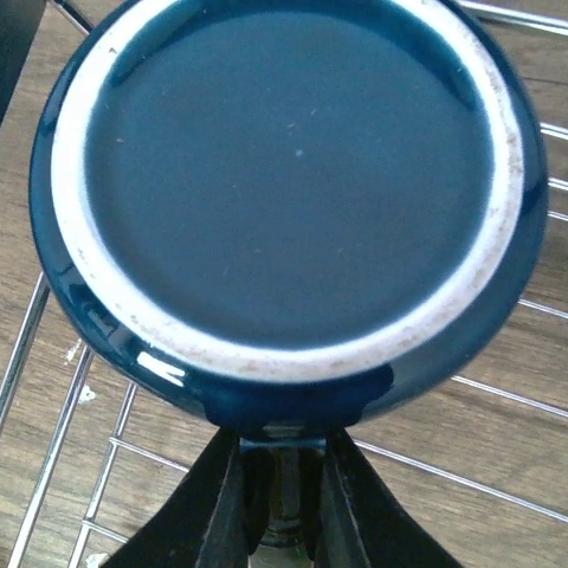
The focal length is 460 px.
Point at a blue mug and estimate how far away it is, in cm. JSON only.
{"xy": [288, 198], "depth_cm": 7.0}
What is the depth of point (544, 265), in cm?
17.5
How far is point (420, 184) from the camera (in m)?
0.07
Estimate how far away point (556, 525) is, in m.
0.17
